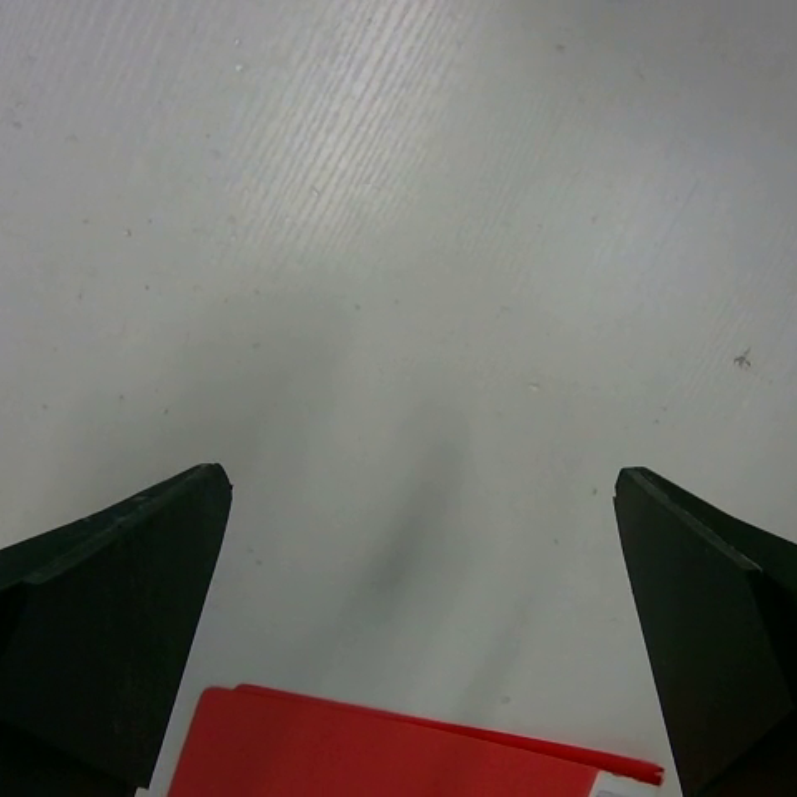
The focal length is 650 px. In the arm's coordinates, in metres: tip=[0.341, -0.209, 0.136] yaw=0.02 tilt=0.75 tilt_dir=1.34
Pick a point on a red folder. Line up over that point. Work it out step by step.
Red folder: at (259, 739)
Where the gripper would land: (363, 396)
Offset right in the picture ≈ -0.052 m
Offset up in the picture ≈ -0.157 m
Picture right, in the arm's axes = (cos(yaw), sin(yaw)) = (cos(0.02), sin(0.02)) = (1.000, 0.020)
Picture up, in the arm's axes = (-sin(yaw), cos(yaw)) = (-0.020, 1.000)
Move = offset right × picture right + offset up × picture up = -0.052 × (1.000, 0.020) + (-0.157) × (-0.020, 1.000) = (-0.049, -0.158) m
Target = tip + move = (0.341, -0.209) + (-0.049, -0.158) = (0.292, -0.367) m
Distance to move = √((-0.049)² + (-0.158)²) = 0.165 m
Lined up to begin with (within 0.02 m)? 0.165 ≥ 0.02, so no
